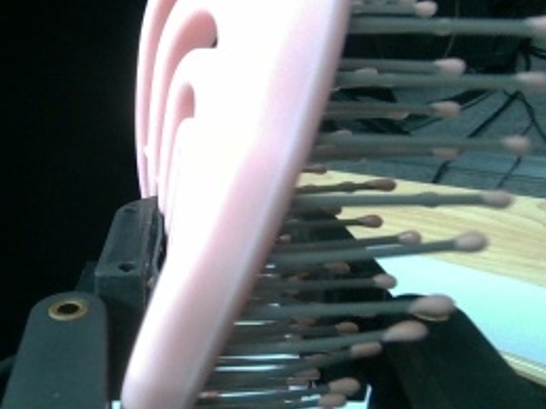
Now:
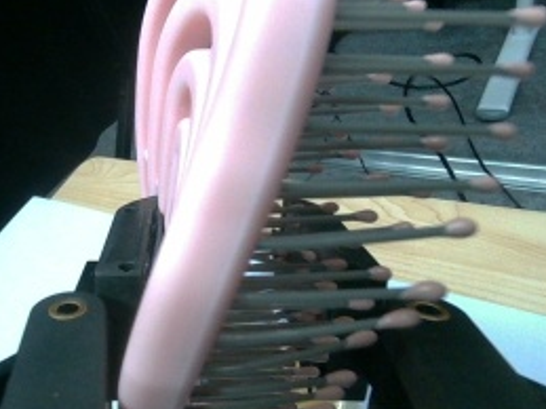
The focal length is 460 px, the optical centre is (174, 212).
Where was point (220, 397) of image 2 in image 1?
moved
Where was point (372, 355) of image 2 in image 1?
on the gripper
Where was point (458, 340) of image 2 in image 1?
on the gripper
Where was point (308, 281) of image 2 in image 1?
on the gripper
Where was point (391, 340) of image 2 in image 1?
on the gripper
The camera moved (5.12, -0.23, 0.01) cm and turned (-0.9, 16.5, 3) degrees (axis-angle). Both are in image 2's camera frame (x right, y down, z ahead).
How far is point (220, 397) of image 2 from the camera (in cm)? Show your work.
In image 1: it moved, so can't triangulate
Depth ≈ 7.7 cm
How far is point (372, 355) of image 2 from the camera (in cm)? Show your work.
In image 1: it moves with the camera, so can't triangulate
Depth ≈ 7.1 cm
